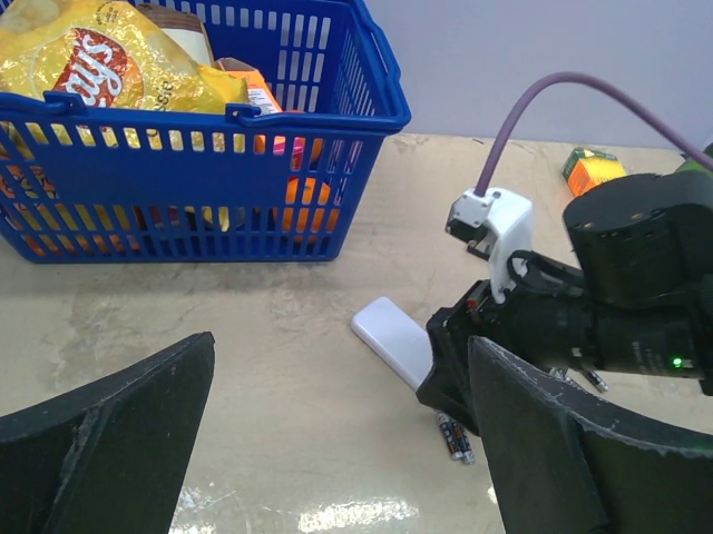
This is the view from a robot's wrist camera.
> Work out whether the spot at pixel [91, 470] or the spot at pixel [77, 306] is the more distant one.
spot at pixel [77, 306]
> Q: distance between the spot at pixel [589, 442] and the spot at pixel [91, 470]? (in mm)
88
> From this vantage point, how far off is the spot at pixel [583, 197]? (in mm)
245
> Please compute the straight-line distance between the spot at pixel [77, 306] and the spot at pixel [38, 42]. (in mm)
232
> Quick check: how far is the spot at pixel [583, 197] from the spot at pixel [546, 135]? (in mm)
611
